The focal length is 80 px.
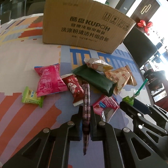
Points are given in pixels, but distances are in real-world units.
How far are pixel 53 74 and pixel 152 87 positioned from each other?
630 millimetres

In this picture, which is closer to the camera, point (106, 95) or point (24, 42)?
point (106, 95)

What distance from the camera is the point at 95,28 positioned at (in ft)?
0.542

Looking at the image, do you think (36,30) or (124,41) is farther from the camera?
(124,41)

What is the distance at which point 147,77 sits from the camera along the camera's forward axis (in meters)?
0.437

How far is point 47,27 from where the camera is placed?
0.475ft

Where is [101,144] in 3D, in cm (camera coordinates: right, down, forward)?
(3.3, 11.5, 11.8)

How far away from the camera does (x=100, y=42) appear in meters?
0.205

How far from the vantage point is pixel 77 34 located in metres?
0.179

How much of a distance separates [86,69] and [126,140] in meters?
0.144

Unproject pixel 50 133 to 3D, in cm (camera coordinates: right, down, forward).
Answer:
(-3.4, 4.9, 6.3)

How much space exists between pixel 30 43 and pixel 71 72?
16.8cm

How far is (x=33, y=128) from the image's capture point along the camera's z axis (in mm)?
100

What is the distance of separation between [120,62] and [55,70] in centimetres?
22.4

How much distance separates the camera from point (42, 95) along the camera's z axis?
116 millimetres

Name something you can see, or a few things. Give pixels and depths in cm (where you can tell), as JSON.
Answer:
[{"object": "dark green bar", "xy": [94, 79], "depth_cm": 15.2}, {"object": "tan bag", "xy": [121, 79], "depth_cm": 17.0}, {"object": "striped brown Costa coffee packet", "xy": [86, 102], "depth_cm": 10.3}, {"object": "pink packet", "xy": [49, 81], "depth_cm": 12.2}, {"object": "patterned table", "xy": [16, 64]}, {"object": "cream packet", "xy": [97, 64], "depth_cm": 15.3}]

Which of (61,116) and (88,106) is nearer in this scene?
(88,106)

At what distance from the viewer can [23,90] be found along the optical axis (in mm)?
124
